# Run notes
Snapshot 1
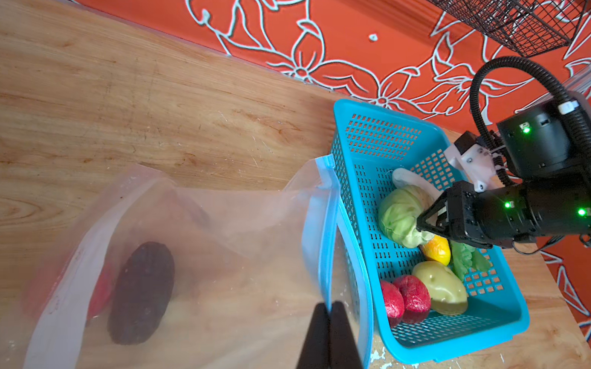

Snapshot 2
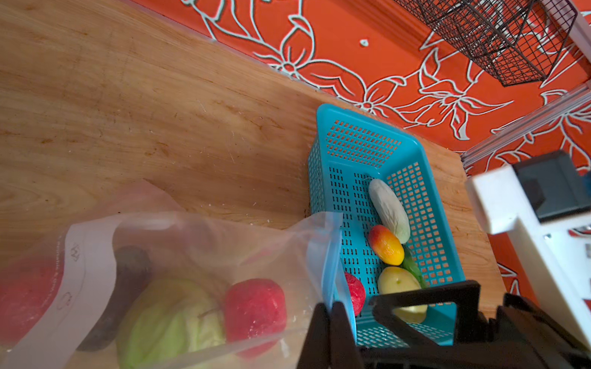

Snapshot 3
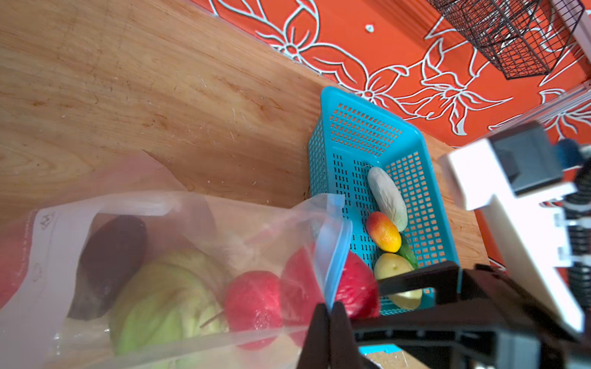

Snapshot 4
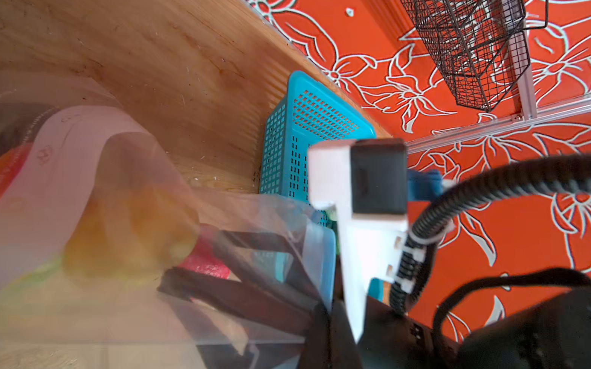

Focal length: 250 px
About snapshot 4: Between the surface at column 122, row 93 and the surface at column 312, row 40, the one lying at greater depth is the surface at column 312, row 40.
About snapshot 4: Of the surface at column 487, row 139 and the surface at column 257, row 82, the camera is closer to the surface at column 257, row 82.
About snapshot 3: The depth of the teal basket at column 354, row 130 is 0.485 m.
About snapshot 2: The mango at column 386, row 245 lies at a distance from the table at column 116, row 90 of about 0.475 m.
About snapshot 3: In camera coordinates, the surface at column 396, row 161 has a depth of 0.535 m.
